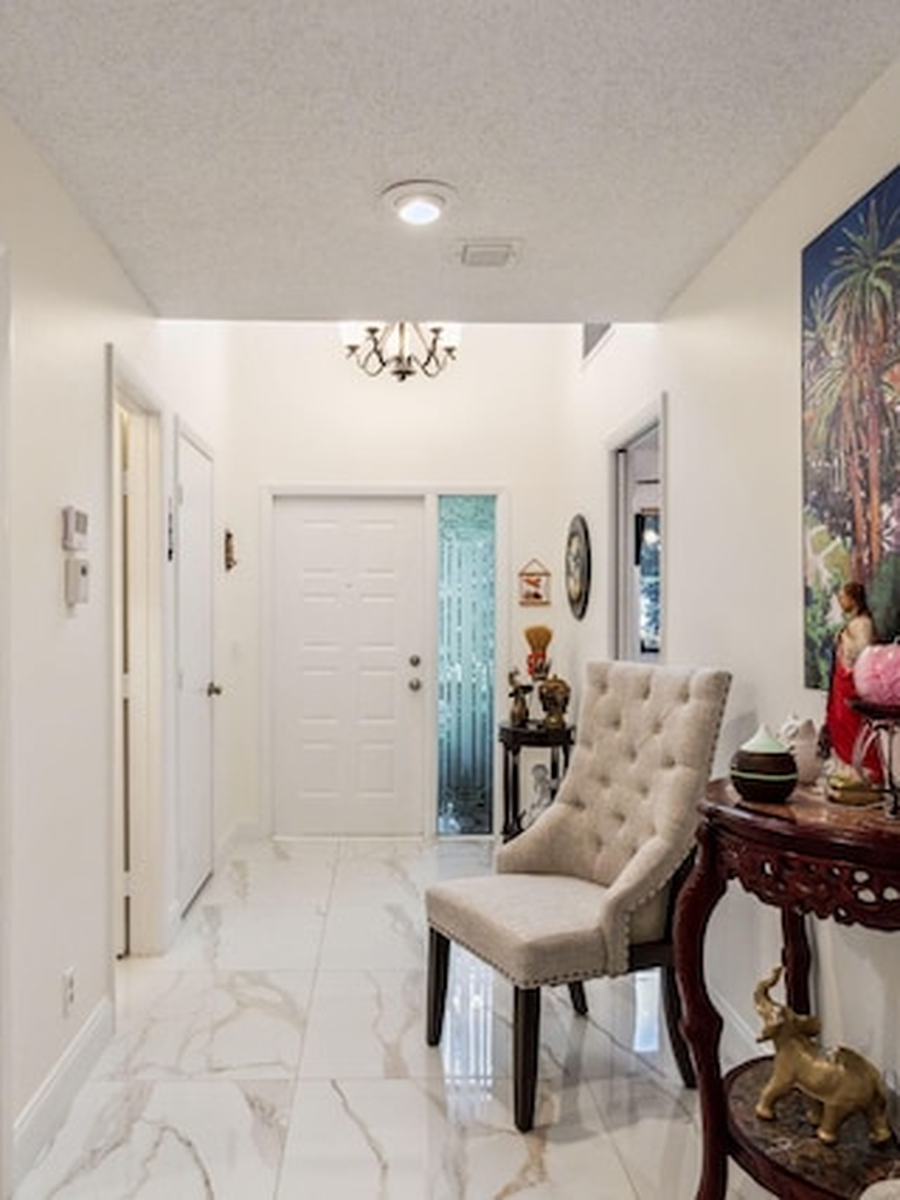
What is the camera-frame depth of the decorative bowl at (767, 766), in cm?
178.2
